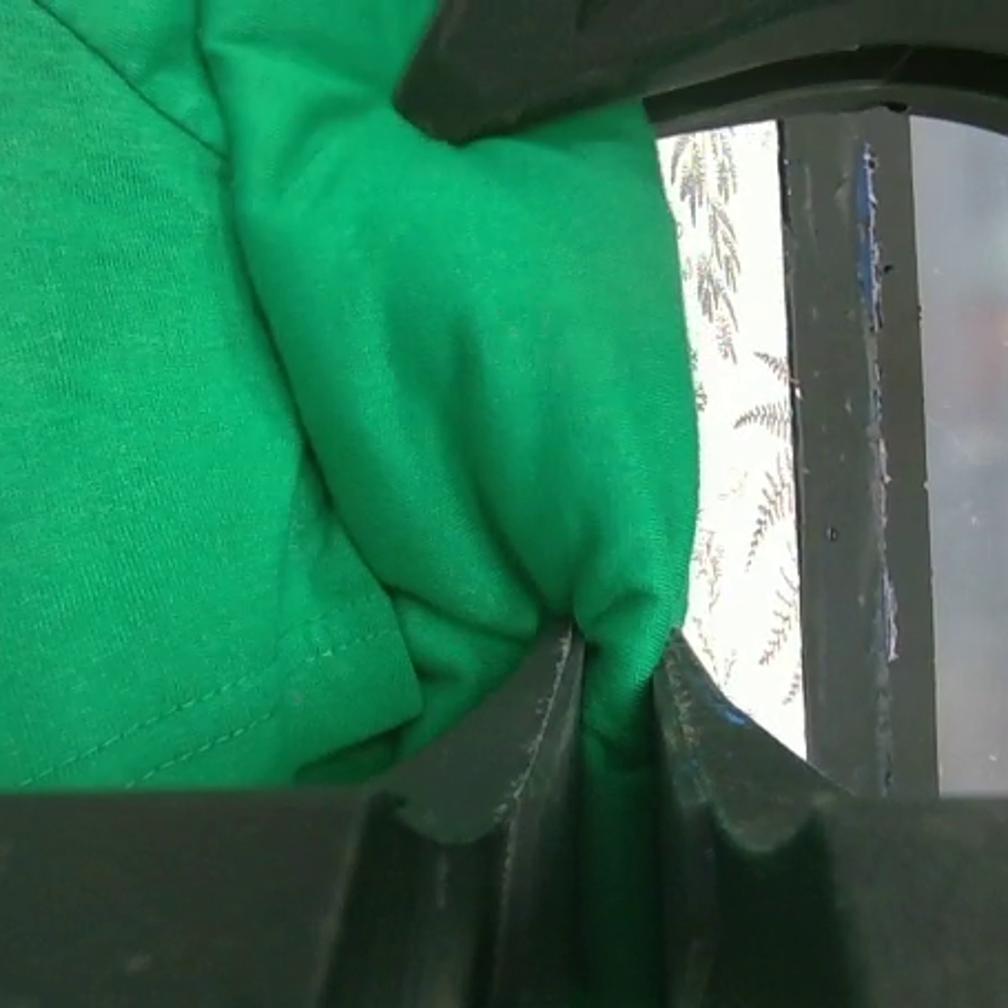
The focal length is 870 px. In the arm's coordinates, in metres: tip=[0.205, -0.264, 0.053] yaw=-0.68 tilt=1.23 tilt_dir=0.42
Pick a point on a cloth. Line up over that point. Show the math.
Cloth: at (315, 410)
Going straight down, the gripper lands at: (466, 644)
Offset right in the image: about -0.045 m
Offset up in the image: about 0.036 m
Image right, in the arm's axes = (cos(yaw), sin(yaw)) = (cos(-0.68), sin(-0.68)) = (0.778, -0.629)
Image up, in the arm's axes = (-sin(yaw), cos(yaw)) = (0.629, 0.778)
Move = offset right * image right + offset up * image up = -0.045 * (0.778, -0.629) + 0.036 * (0.629, 0.778) = (-0.012, 0.056) m
Goal = tip + move = (0.205, -0.264) + (-0.012, 0.056) = (0.193, -0.208) m
Length of the move = sqrt((-0.012)^2 + 0.056^2) = 0.057 m
Lined up to begin with (within 0.02 m)? 0.057 >= 0.02, so no
